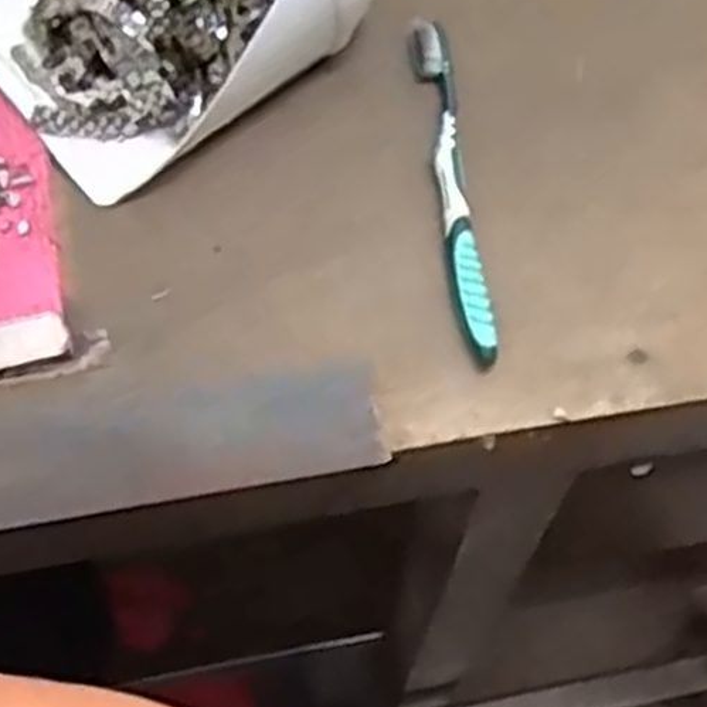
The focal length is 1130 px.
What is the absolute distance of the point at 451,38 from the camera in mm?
543

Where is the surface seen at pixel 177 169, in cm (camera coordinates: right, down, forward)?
(-8.2, -8.6, 52.0)

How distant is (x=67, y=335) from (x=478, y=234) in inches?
7.27

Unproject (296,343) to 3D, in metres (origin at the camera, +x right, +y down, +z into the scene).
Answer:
(-0.024, -0.004, 0.480)

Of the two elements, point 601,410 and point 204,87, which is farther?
point 204,87

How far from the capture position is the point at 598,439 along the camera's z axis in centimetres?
50.0

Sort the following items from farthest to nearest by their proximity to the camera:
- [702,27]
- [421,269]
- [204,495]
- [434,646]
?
[434,646] → [702,27] → [421,269] → [204,495]

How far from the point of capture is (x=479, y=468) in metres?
0.50

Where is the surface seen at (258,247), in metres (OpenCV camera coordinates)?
(-0.043, -0.048, 0.505)

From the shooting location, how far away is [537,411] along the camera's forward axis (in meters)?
0.47

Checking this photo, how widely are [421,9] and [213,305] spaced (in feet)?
0.61

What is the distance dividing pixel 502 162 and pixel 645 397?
12.6 centimetres

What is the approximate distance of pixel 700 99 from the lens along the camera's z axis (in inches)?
21.70

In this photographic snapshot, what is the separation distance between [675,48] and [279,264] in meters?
0.23

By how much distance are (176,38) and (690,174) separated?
9.76 inches

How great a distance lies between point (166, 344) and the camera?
0.48 m

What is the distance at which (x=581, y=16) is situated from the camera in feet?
1.85

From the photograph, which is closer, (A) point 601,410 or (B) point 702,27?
(A) point 601,410

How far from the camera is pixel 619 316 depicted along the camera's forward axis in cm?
49.6

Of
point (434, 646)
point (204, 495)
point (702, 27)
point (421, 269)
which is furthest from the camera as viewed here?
point (434, 646)

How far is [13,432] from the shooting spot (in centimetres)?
46.0

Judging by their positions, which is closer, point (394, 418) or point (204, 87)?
point (394, 418)

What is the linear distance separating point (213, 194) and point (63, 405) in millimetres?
122
